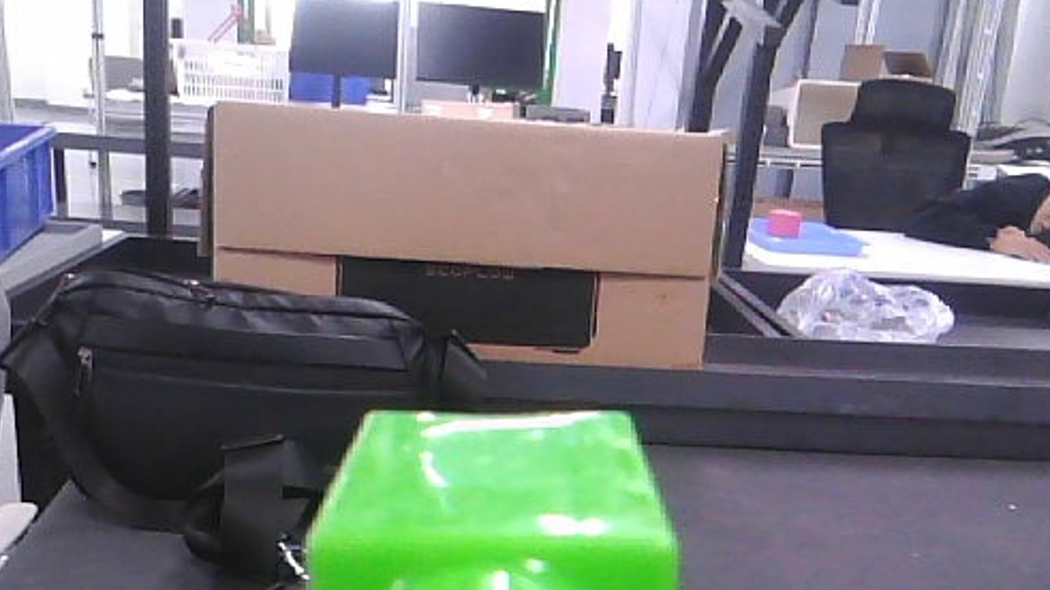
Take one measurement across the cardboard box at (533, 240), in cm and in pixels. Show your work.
Real span ≈ 44.6 cm
Edge pixels: (215, 219), (715, 253)
Span in pixels = √((715 − 215)² + (253 − 219)²) = 501 px
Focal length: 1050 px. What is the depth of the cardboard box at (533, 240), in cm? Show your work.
Distance = focal length × real span / span in pixels = 1050 × 44.6 / 501 = 93.5 cm
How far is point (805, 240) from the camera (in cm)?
229.4
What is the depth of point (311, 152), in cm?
91.0
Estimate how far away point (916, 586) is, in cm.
76.1
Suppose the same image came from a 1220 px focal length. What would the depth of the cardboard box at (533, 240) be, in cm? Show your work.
Distance = focal length × real span / span in pixels = 1220 × 44.6 / 501 = 108.6 cm
